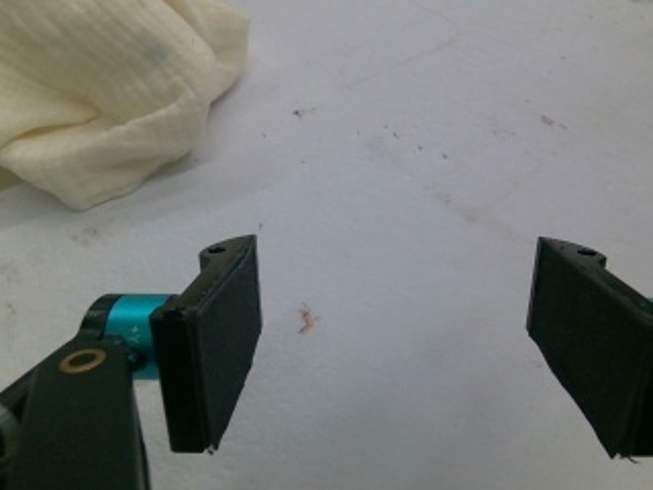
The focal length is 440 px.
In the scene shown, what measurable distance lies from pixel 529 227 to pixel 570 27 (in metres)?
0.233

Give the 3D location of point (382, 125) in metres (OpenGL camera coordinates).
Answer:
(0.033, 0.068, -0.253)

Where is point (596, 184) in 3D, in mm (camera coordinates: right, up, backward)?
(139, 31, -219)

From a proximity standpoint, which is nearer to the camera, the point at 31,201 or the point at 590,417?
the point at 590,417

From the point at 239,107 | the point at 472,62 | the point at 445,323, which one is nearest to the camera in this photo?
the point at 445,323

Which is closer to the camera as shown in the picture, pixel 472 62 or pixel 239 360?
pixel 239 360

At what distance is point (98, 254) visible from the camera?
0.195 meters

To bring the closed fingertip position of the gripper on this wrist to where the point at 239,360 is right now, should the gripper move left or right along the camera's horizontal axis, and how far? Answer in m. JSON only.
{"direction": "left", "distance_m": 0.034}

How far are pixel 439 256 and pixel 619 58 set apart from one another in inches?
9.47

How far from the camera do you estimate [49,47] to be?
0.201m

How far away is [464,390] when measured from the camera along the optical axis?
0.499 feet

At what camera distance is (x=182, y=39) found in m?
0.207

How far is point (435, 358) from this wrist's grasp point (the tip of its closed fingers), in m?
0.063

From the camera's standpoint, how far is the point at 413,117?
0.844ft

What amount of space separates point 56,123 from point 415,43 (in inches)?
9.22

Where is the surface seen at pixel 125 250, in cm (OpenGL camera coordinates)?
(-8.6, -0.2, -19.6)

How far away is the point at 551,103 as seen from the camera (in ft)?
0.875

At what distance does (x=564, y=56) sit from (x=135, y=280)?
1.026 ft

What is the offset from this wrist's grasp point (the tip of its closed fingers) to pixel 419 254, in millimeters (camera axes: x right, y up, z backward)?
(24, 3, -79)

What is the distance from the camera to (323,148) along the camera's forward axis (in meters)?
0.240

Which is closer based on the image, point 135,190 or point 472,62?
point 135,190

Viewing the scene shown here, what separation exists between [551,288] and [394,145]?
0.161 m

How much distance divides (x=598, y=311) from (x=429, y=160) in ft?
0.541

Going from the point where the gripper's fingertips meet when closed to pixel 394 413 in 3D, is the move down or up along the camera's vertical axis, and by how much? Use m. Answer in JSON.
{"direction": "down", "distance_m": 0.049}

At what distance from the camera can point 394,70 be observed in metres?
0.292

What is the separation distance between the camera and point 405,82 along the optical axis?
28.2cm

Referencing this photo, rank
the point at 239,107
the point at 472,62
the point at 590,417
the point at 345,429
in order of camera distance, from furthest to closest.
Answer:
the point at 472,62
the point at 239,107
the point at 345,429
the point at 590,417
